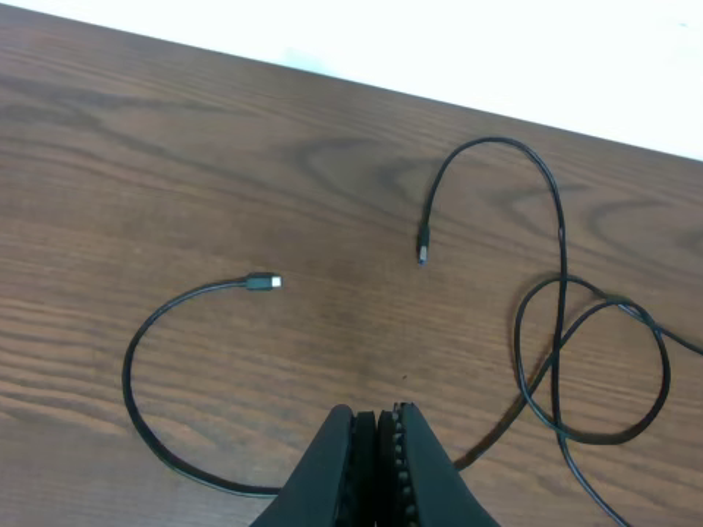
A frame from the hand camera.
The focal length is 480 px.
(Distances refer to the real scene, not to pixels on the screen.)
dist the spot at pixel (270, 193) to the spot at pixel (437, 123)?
~182 mm
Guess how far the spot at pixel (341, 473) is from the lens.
67 mm.
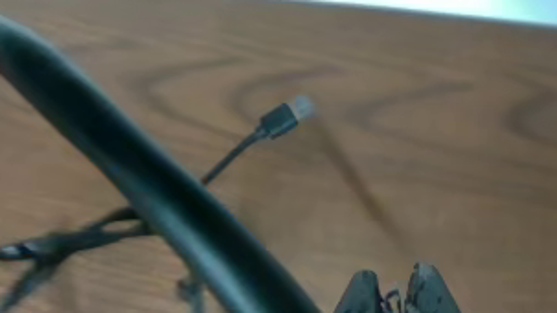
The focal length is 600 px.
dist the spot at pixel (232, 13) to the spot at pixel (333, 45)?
~103 mm
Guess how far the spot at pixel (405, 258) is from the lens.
467 mm.
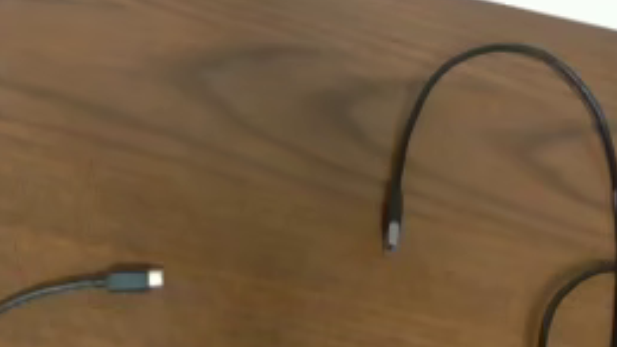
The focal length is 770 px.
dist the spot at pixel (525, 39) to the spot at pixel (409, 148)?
~118 mm
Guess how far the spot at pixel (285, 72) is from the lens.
455 mm.
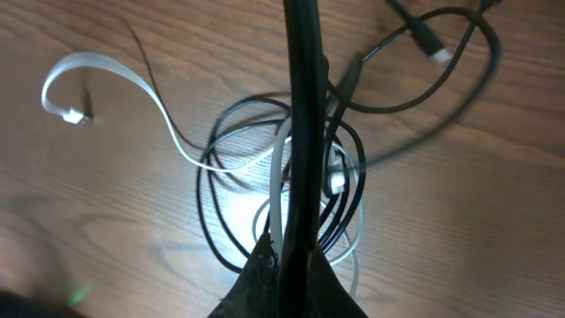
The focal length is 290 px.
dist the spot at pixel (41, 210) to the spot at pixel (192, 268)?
~218 mm
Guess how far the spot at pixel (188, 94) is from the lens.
295 mm.
